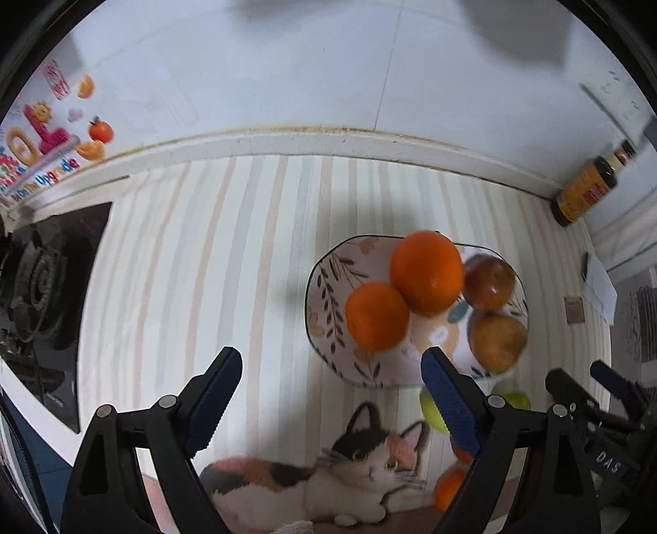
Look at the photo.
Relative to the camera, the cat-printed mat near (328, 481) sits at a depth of 211 millimetres.
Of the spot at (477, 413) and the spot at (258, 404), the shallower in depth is the spot at (477, 413).
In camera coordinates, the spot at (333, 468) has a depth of 217 millimetres.
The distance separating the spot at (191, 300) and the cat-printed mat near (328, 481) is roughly 262 millimetres.
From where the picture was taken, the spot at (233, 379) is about 99 millimetres away.
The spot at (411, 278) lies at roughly 218 millimetres from the camera.
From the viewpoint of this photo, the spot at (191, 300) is 269 millimetres away.
